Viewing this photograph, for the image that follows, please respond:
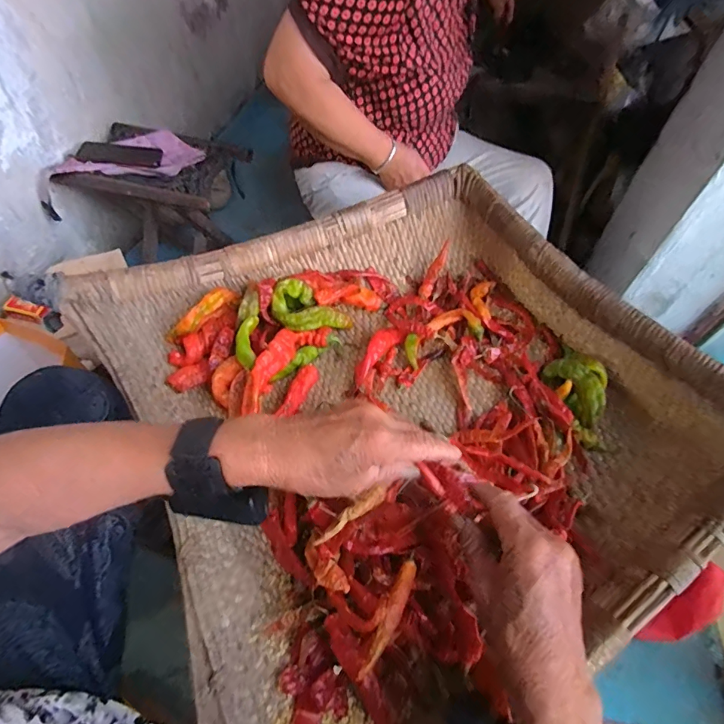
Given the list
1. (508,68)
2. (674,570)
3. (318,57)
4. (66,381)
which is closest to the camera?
(674,570)

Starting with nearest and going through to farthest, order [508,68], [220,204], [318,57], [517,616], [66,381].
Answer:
[517,616], [66,381], [318,57], [508,68], [220,204]

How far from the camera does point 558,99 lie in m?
1.180

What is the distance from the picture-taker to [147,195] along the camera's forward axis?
0.890 m

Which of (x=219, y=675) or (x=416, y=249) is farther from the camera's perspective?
(x=416, y=249)

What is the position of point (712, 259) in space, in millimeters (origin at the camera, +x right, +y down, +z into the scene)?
(684, -199, 836)

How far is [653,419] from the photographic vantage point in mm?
556

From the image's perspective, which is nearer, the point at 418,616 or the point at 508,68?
the point at 418,616

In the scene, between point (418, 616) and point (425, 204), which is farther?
point (425, 204)

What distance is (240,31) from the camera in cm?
160.2

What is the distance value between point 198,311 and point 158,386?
106mm

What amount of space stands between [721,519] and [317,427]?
1.181ft

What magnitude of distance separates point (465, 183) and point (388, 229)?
0.471ft

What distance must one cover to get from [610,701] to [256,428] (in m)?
0.921

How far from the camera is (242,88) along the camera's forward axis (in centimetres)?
167.6

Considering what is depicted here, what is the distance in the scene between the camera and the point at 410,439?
30.9cm

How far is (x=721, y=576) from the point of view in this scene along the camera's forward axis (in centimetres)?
73.5

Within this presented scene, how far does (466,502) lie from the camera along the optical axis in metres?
0.326

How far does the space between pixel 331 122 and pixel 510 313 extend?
16.59 inches

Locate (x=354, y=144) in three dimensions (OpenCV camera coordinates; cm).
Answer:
(-1.2, -37.1, 73.9)

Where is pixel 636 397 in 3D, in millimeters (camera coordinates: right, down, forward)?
(346, 45, 542)

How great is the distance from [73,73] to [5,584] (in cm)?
98.8

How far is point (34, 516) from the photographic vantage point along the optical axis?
0.283 metres
